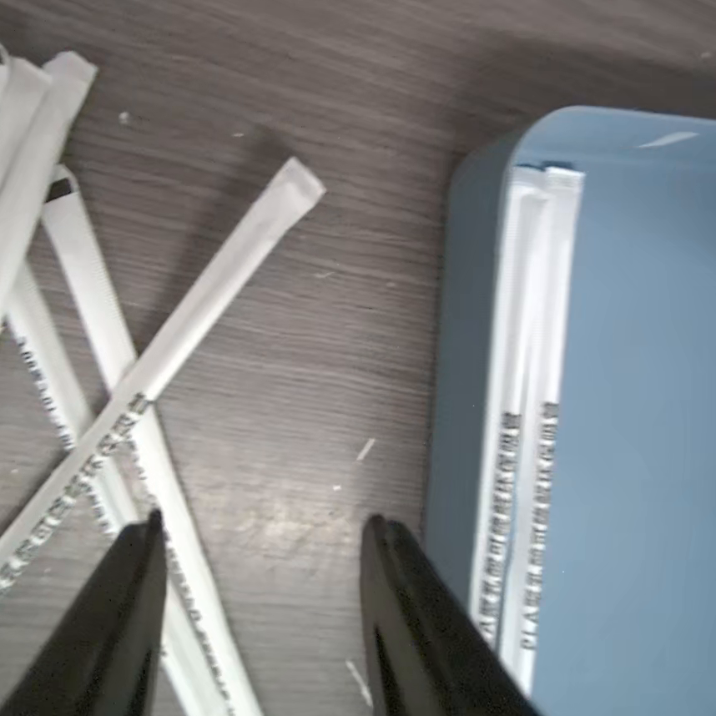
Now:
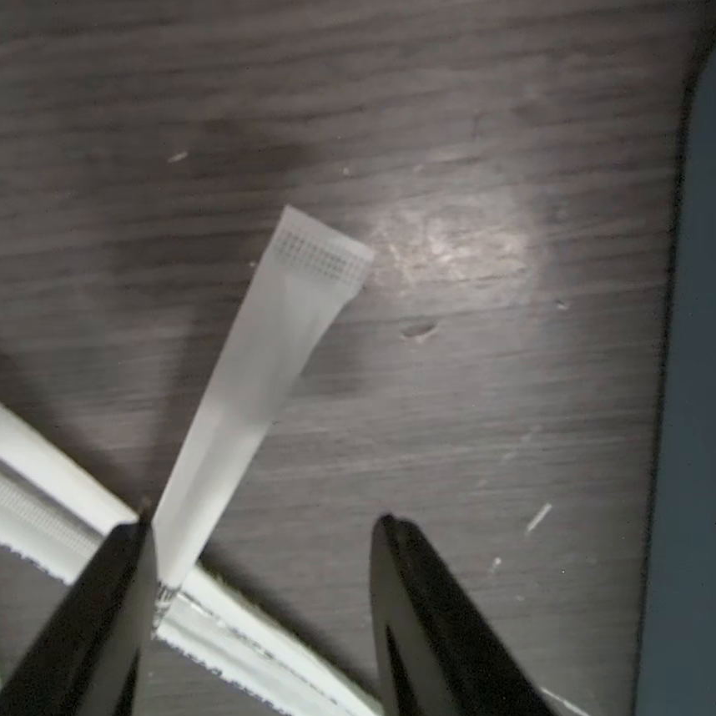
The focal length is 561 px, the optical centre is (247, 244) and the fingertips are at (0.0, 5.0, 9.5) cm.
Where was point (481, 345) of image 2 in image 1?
[349, 296]
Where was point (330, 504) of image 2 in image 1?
[246, 398]
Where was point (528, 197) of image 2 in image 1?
[380, 214]
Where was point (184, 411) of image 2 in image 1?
[179, 289]
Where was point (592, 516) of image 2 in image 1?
[394, 456]
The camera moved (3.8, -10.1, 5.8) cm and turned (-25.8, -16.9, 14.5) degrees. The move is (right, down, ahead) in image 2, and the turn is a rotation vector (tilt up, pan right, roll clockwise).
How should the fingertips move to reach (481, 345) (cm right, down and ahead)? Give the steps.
In image 1: (349, 296)
Lens distortion: small
Corrected for the turn = (349, 296) rotated by (25.8, 16.9, -14.5) degrees = (529, -32)
Shift in y = -32 - 345 = -377 px
Pixels from centre = -32 - 244 = -276 px
Depth = (focal length * move down - pixels from centre * move ahead) / shift = (561 * (-10.1) - (-276) * 5.8) / (-377) = (-5666.1 - (-1600.8)) / (-377) = -4065.3 / (-377) = 10.8 cm
Right of the camera = (x - centre x) * depth / focal length = (481 - 247) * 10.8 / 561 = 4.5 cm
Down from the camera = (y - centre y) * depth / focal length = (345 - 244) * 10.8 / 561 = 1.9 cm
Offset = (right, down, depth) - fingertips = (4.5, 1.9, 10.8) - (0.0, 5.0, 9.5) = (4.5, -3.1, 1.3) cm
Would closing now pinch that exact spot? no
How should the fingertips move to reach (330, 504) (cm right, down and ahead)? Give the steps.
In image 1: (246, 398)
Lens distortion: small
Corrected for the turn = (246, 398) rotated by (25.8, 16.9, -14.5) degrees = (423, 116)
Shift in y = 116 - 504 = -388 px
Pixels from centre = 116 - 244 = -128 px
Depth = (focal length * move down - pixels from centre * move ahead) / shift = (561 * (-10.1) - (-128) * 5.8) / (-388) = (-5666.1 - (-742.4)) / (-388) = -4923.7 / (-388) = 12.7 cm
Right of the camera: about 1.9 cm
Down from the camera: about 5.5 cm
Offset = (right, down, depth) - fingertips = (1.9, 5.5, 12.7) - (0.0, 5.0, 9.5) = (1.9, 0.5, 3.2) cm
Would closing now pinch that exact spot? no
